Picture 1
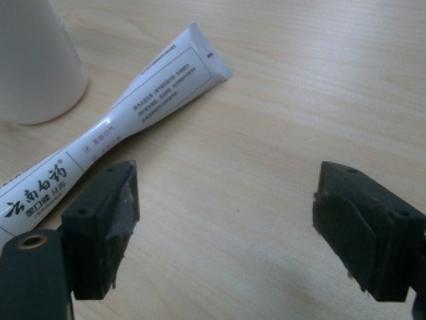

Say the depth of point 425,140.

~16.6 cm

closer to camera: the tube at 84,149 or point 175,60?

the tube at 84,149

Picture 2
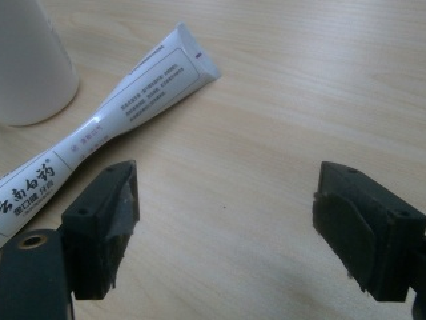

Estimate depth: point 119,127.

~16.3 cm

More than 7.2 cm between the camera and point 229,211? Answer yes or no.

yes

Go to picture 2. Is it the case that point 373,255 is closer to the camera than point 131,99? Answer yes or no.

yes

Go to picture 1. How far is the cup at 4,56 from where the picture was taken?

~15.8 cm

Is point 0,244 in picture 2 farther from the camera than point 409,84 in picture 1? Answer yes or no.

no

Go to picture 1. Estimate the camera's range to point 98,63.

~24.0 cm

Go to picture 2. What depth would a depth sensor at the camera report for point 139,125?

~17.9 cm

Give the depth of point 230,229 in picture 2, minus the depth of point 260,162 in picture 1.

-2.3 cm

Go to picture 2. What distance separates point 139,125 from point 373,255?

~14.5 cm

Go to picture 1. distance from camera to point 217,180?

~16.2 cm

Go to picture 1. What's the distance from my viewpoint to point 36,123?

~19.8 cm

